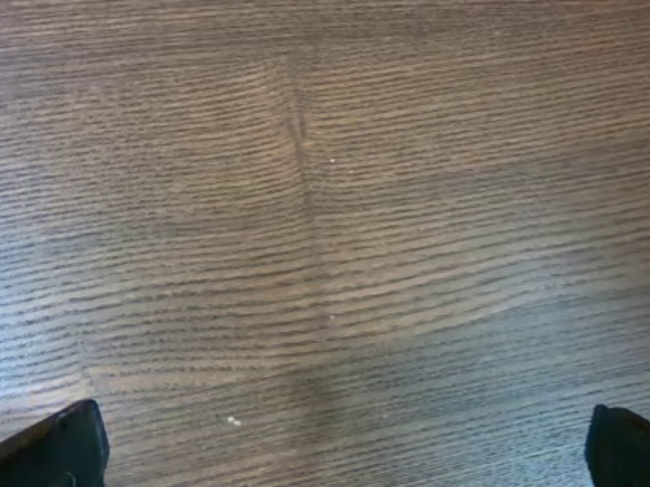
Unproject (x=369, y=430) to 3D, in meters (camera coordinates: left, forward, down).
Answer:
(-0.015, 0.165, 0.062)

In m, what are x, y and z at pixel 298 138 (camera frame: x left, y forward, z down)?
(0.009, 0.173, -0.036)

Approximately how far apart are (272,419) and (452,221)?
9.0 cm

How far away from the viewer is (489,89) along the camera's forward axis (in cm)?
18.2

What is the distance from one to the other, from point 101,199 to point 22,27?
0.203 feet

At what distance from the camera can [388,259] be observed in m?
0.17

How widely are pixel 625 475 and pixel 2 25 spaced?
0.682 feet

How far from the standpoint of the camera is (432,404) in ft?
0.55

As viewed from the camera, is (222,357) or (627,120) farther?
(627,120)

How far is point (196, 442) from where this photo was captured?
0.16 metres

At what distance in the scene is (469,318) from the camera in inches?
6.77

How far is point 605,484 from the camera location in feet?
0.28

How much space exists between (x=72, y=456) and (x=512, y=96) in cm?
17.3

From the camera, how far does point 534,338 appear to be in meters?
0.17

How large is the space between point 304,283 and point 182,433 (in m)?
0.06

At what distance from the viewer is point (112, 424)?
158 mm

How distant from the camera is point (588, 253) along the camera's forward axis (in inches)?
7.03

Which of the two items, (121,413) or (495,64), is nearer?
(121,413)

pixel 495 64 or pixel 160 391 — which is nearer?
pixel 160 391

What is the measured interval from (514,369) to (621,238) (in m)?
0.07

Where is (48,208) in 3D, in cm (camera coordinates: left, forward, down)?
(8.6, 16.3, -1.1)
